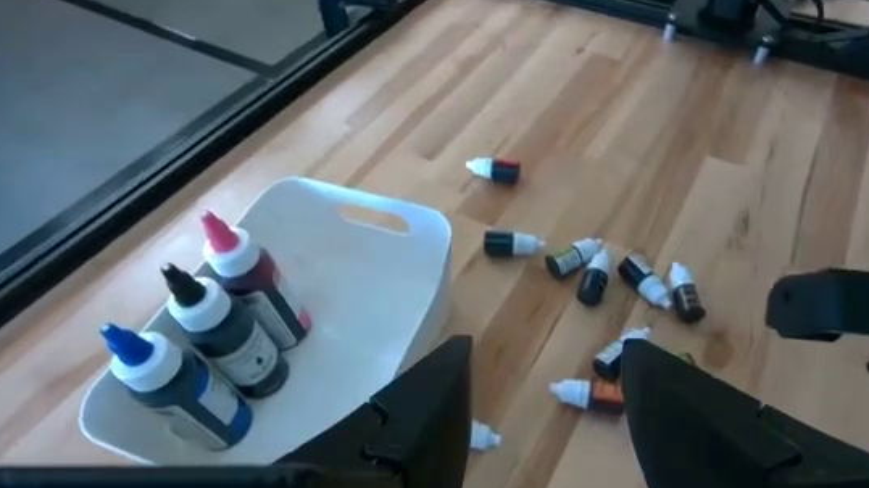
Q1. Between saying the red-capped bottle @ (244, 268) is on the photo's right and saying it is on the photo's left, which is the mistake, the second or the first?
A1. the first

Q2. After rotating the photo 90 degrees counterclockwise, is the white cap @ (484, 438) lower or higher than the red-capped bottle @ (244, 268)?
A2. higher

